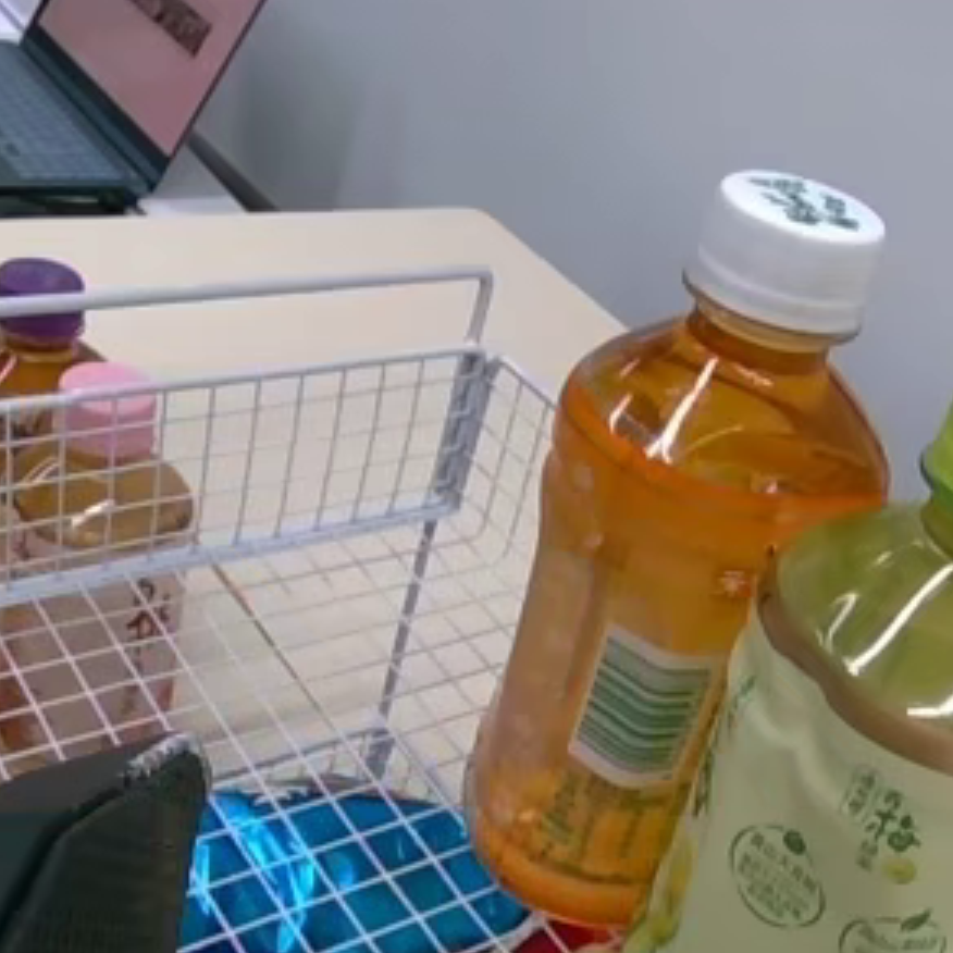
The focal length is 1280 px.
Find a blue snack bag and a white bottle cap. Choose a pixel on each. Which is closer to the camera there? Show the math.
Blue snack bag: at (334, 902), depth ≈ 33.2 cm
White bottle cap: at (791, 243), depth ≈ 19.5 cm
Compare the depths: 19.5 < 33.2
Closer: white bottle cap
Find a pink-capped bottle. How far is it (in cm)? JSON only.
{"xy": [96, 500], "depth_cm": 38.6}
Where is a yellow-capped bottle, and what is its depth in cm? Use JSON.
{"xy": [879, 830], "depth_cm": 17.2}
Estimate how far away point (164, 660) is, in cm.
43.3
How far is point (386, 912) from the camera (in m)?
0.339
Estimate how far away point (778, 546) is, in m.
0.211
